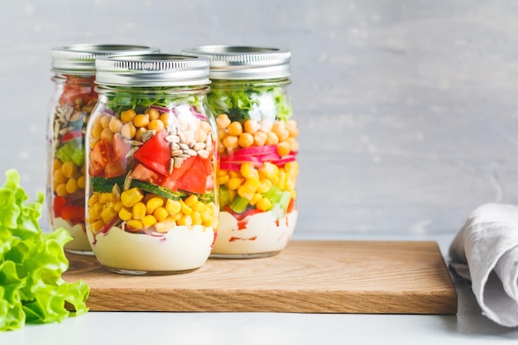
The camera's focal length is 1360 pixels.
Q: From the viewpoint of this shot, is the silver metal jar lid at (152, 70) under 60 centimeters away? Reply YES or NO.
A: NO
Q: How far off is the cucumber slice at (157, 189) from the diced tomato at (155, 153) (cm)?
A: Approx. 2.3 centimeters
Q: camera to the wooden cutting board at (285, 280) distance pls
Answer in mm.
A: Approx. 857 millimeters
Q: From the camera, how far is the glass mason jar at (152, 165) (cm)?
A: Approx. 83.5 centimeters
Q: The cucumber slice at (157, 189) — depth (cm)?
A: Approx. 83.8 centimeters
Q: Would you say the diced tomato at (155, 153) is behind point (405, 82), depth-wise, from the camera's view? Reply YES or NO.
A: NO
